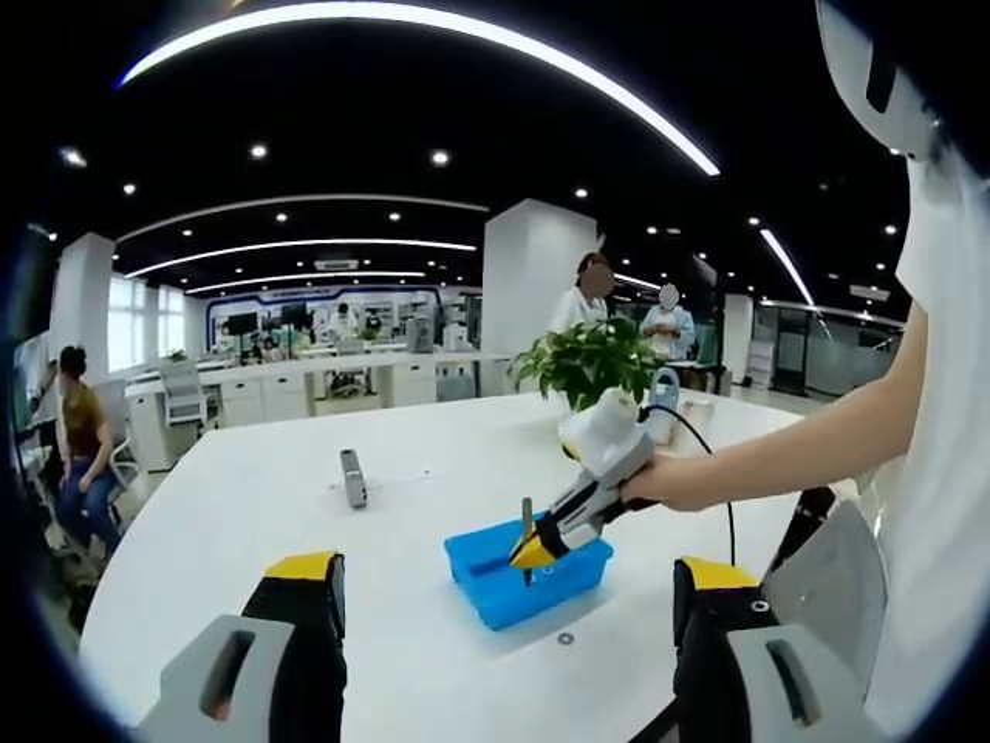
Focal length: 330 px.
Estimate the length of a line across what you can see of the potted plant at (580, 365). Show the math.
True size ≈ 38.2 cm
Endpoints: (516, 376), (657, 354)
Size in pixels = √((657 − 516)² + (376 − 354)²) = 143 px
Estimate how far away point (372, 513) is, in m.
0.480
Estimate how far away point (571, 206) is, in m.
3.097
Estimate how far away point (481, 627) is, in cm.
27.9
